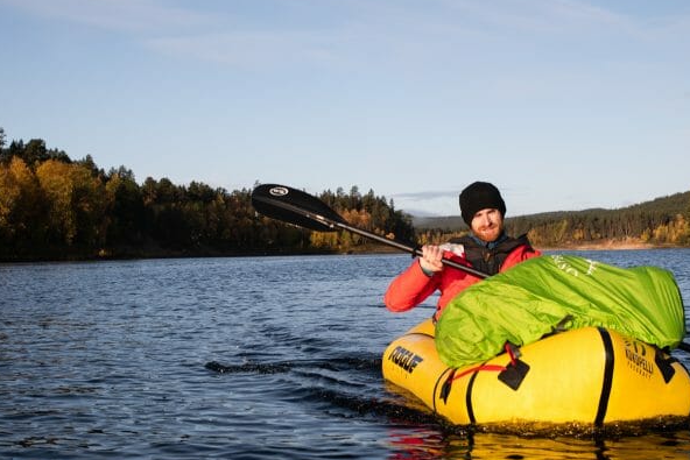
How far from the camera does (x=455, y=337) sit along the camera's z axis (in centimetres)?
803

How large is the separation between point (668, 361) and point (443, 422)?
7.42ft

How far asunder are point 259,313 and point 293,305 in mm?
3599

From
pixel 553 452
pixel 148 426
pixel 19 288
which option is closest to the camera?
pixel 553 452

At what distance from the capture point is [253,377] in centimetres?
1196

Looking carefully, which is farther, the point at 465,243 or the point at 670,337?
the point at 465,243

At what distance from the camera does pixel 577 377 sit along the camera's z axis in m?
7.12

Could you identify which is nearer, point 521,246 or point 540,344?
point 540,344

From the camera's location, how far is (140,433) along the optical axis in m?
8.17

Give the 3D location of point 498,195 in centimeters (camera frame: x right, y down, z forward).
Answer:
(179, -40, 972)

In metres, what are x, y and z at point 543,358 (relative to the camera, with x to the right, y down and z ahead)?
(1.78, 1.15, 7.36)

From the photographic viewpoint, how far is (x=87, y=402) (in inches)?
391

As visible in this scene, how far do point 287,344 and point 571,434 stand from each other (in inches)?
374

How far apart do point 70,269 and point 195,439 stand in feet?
209

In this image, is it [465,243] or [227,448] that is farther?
[465,243]

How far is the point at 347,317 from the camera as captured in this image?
74.3 ft

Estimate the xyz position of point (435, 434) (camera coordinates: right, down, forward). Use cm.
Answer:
(88, 199, 792)

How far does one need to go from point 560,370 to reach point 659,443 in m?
1.16

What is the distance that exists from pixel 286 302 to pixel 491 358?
22.3 meters

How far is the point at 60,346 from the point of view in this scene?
51.7 feet

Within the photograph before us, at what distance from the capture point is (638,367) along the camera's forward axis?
7201 mm

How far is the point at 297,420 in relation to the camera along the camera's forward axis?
8.79m

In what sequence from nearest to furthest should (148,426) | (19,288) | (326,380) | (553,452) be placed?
(553,452), (148,426), (326,380), (19,288)
